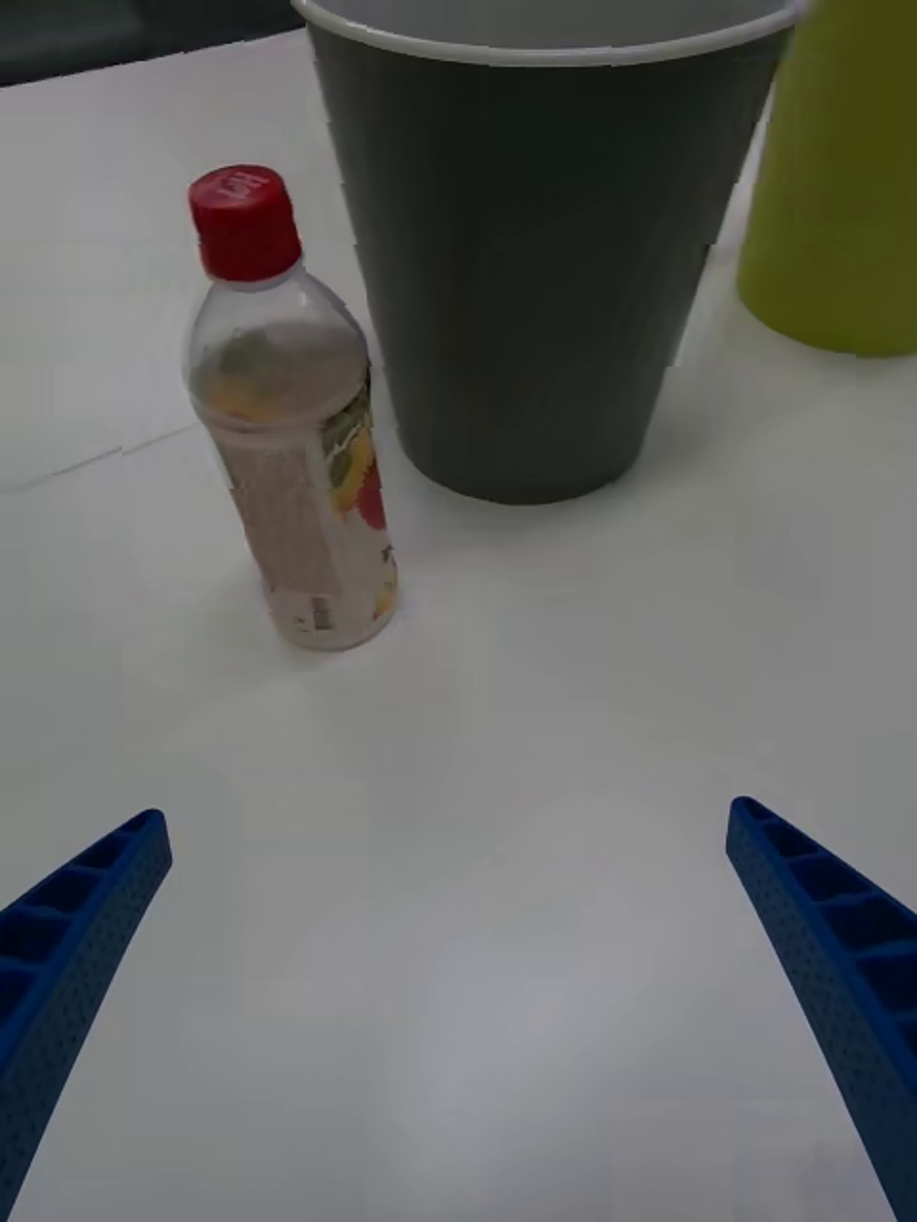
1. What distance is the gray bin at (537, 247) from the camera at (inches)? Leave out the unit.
11.6
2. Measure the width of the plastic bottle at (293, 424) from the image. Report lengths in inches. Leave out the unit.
2.4
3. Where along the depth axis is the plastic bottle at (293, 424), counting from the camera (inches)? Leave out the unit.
10.3
